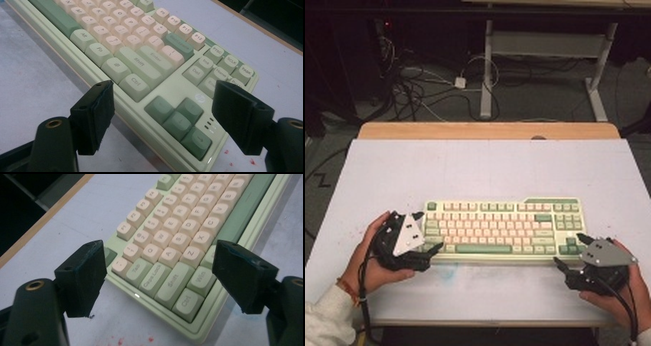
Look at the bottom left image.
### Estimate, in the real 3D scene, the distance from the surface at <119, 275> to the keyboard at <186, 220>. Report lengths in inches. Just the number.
3.5

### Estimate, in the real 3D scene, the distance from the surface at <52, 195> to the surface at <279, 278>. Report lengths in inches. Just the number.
67.6

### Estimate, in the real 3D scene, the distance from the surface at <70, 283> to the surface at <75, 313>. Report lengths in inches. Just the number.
0.6

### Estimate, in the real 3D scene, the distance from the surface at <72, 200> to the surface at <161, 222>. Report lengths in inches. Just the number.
10.9

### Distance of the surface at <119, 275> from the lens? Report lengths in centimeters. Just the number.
15.9

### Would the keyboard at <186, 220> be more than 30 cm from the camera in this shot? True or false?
False

